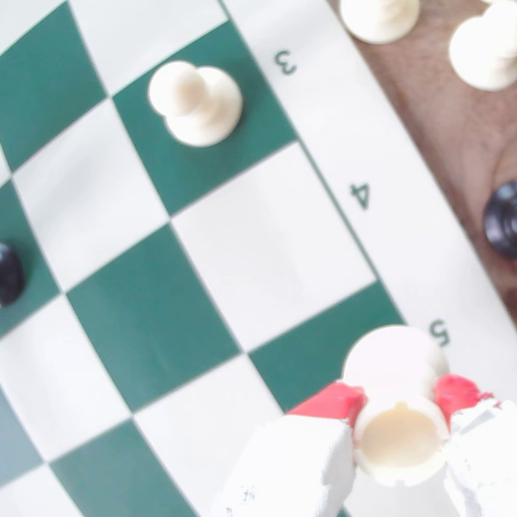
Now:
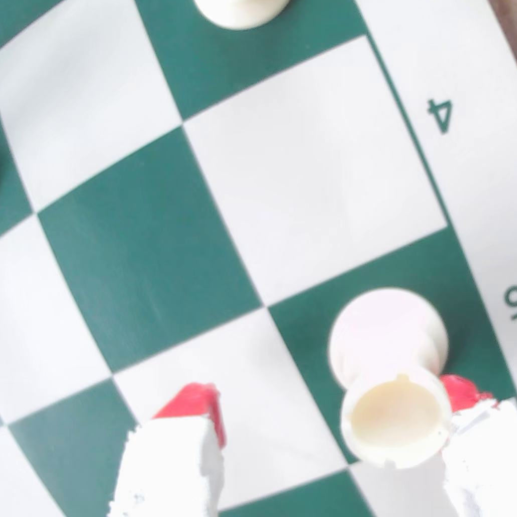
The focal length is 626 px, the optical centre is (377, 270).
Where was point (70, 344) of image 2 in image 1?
[98, 394]
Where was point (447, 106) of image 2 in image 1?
[365, 188]
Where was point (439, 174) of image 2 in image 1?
[365, 240]
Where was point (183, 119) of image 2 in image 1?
[170, 217]
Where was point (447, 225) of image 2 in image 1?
[376, 279]
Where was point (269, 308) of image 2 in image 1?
[248, 354]
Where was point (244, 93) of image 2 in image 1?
[214, 192]
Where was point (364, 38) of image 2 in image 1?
[297, 143]
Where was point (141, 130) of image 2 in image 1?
[141, 226]
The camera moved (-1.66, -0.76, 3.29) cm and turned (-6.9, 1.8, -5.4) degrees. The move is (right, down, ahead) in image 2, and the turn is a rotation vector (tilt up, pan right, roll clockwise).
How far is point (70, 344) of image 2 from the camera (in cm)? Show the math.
In image 1: (98, 394)
Lens distortion: too large to triangulate
Estimated depth ≈ 11.5 cm
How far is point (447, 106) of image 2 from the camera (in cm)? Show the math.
In image 1: (365, 188)
Lens distortion: too large to triangulate
Estimated depth ≈ 10.6 cm
